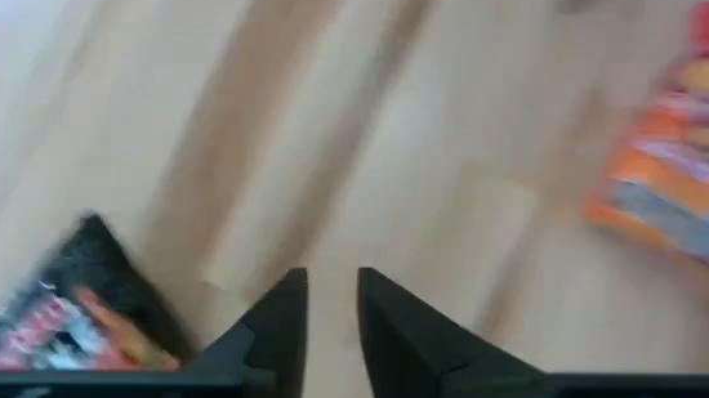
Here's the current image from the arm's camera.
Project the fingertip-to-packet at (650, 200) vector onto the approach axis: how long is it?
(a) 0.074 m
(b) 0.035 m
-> a
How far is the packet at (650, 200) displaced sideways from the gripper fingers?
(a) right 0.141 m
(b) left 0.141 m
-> a
